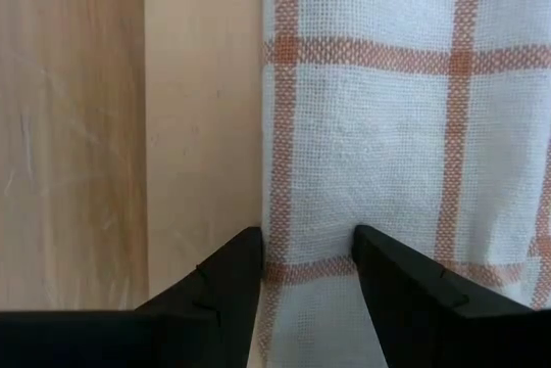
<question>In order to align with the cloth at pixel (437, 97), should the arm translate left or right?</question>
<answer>right</answer>
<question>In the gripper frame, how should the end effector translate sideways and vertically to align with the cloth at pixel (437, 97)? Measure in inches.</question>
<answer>right: 1.5 in; up: 1.8 in</answer>
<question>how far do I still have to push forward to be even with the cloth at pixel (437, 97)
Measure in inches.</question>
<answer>0.3 in</answer>
